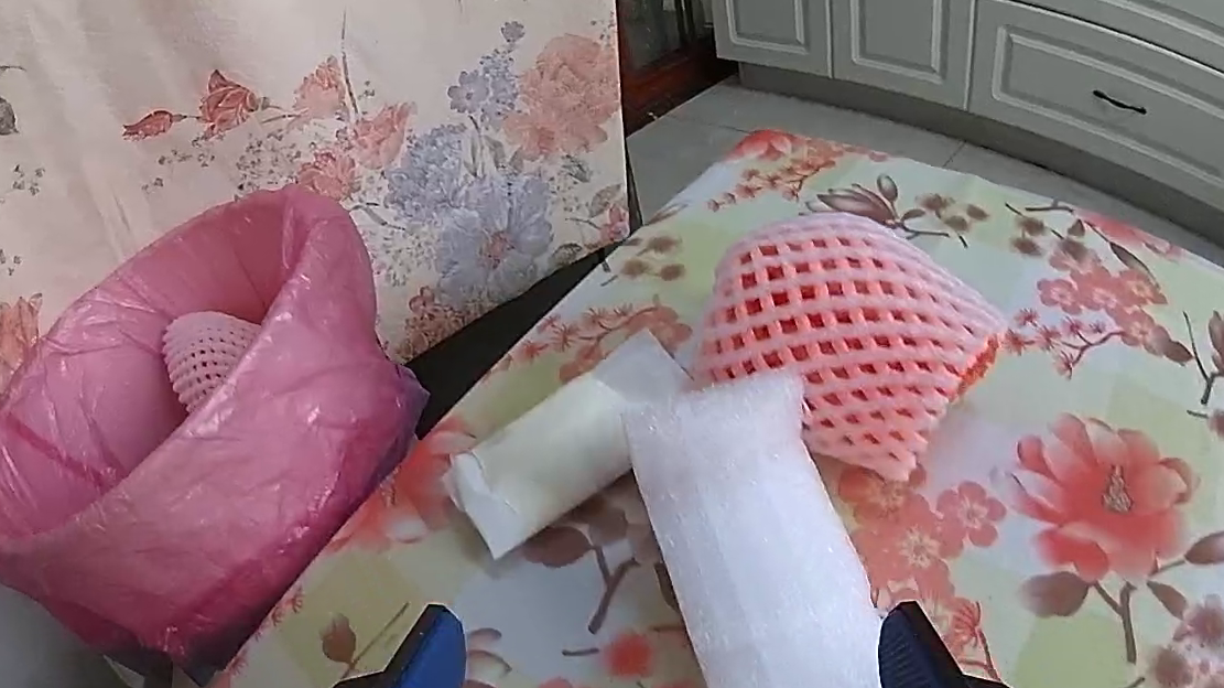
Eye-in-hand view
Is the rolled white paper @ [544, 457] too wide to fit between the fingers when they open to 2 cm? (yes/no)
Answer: yes
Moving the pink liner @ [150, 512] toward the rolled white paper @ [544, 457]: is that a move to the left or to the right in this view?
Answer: right
